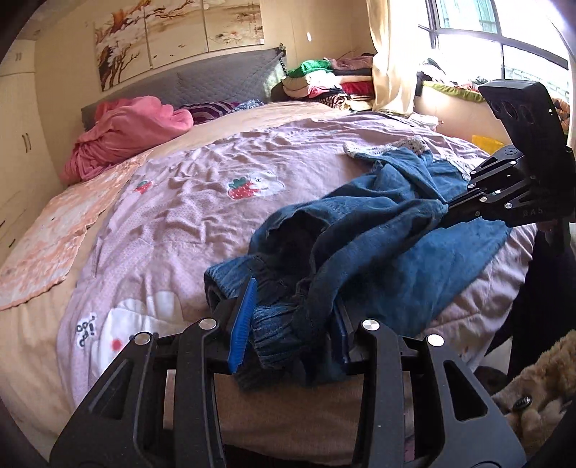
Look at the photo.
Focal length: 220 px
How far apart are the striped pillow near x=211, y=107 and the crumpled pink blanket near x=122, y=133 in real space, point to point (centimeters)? 77.9 centimeters
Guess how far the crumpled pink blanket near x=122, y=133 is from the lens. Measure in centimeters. 93.6 centimeters
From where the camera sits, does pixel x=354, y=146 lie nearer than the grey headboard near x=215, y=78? yes
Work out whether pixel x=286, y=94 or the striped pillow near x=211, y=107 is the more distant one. pixel x=286, y=94
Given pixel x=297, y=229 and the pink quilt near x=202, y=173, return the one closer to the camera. pixel x=297, y=229
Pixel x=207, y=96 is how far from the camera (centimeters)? 169.2 centimeters
